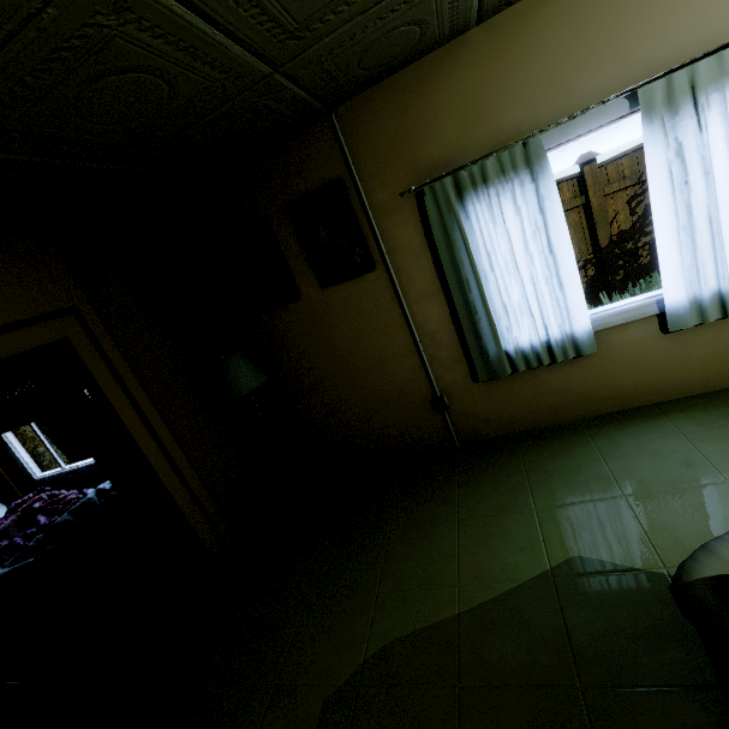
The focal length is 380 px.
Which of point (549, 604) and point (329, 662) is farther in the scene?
point (329, 662)

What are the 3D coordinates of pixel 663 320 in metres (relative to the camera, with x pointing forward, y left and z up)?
(2.71, -2.08, 0.32)

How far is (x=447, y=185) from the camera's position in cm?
262

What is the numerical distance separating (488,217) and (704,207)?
126 centimetres

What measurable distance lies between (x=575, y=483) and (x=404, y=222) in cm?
214

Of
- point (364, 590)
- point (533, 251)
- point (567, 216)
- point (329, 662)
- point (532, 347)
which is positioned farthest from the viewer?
point (567, 216)

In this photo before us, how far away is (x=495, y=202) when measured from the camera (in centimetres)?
259

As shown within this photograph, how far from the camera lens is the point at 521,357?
2.98m

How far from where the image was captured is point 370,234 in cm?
291

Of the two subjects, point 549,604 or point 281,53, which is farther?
point 549,604

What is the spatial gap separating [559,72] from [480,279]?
50.2 inches

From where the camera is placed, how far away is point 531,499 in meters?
2.56

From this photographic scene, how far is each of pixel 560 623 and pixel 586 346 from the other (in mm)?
1825

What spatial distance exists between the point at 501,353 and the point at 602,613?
171 cm

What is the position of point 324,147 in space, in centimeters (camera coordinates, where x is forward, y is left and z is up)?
(274, 29, 156)

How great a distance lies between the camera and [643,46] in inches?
86.3

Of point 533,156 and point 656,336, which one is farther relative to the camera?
point 656,336

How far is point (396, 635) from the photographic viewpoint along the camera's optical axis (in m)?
2.06

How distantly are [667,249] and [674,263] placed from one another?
11cm

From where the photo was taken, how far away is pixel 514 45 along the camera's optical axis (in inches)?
90.7

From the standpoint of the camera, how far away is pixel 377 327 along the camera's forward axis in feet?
10.4

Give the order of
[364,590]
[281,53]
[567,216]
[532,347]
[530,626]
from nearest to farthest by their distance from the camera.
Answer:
1. [281,53]
2. [530,626]
3. [364,590]
4. [532,347]
5. [567,216]

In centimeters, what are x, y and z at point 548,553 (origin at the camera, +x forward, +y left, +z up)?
(216, -102, -105)
